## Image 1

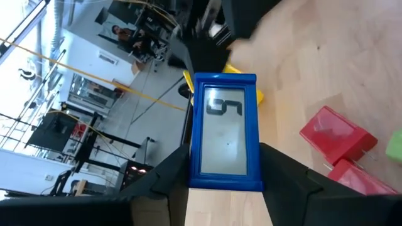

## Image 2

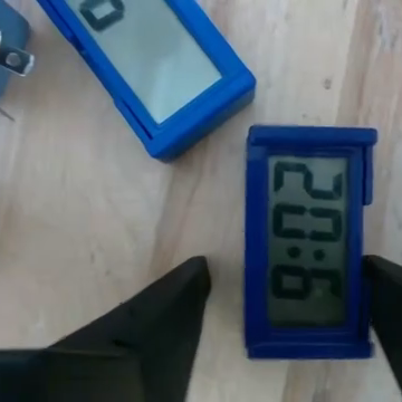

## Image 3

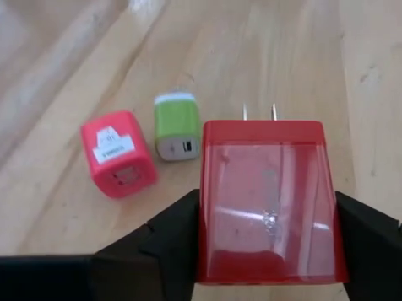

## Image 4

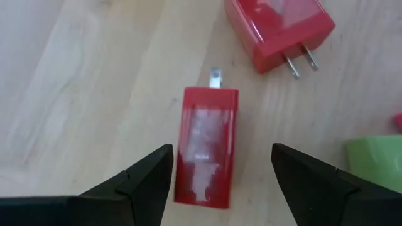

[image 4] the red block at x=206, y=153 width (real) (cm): 3
